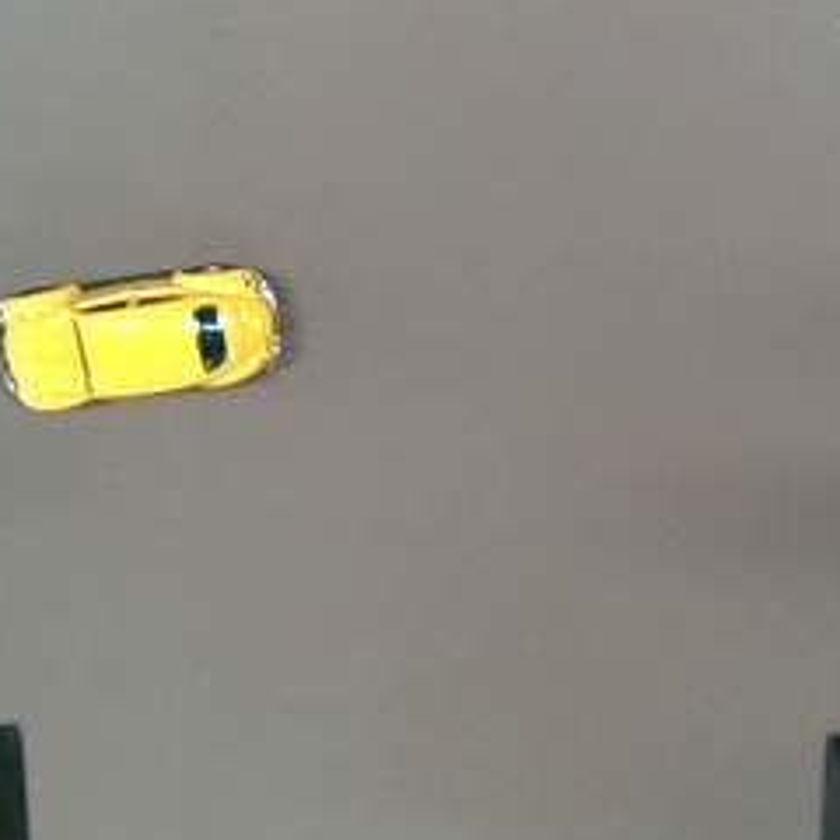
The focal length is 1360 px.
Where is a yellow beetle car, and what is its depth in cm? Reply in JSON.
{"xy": [204, 327], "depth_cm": 51.2}
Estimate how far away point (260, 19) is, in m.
0.516
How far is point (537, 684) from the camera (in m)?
0.576
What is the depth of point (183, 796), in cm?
58.6
